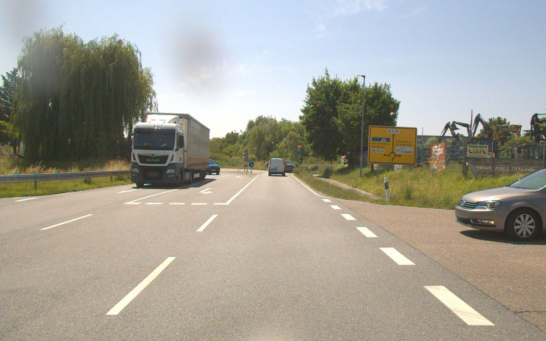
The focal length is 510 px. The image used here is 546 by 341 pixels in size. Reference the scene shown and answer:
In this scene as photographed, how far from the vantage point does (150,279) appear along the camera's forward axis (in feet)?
21.6

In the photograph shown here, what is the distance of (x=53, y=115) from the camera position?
52.4m

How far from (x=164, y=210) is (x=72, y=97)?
132 ft

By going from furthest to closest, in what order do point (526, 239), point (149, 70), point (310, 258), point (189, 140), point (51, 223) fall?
1. point (149, 70)
2. point (189, 140)
3. point (51, 223)
4. point (526, 239)
5. point (310, 258)

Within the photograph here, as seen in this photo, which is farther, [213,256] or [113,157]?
[113,157]

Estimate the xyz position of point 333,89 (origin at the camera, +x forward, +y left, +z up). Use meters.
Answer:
(56.41, -6.71, 8.55)

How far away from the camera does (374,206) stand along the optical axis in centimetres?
1706

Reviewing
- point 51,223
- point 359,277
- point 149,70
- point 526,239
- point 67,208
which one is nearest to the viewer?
point 359,277

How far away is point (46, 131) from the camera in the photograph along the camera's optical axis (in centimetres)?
5207

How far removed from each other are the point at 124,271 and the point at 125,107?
48.3 meters

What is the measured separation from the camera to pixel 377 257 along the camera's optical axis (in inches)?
320

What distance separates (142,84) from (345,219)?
148 ft

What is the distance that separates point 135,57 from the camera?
171 ft

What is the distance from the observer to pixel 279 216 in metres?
13.7

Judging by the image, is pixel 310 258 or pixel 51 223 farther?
pixel 51 223

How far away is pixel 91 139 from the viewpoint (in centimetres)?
5171

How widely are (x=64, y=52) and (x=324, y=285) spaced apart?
4996cm

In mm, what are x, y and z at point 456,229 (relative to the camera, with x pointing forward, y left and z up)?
(11315, -4094, -1256)

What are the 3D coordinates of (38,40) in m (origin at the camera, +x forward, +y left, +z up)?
(50.37, 22.82, 12.06)

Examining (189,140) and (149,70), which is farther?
(149,70)

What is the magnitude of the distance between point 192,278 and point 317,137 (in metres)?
50.9

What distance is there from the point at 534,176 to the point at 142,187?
813 inches

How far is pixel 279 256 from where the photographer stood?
26.7ft
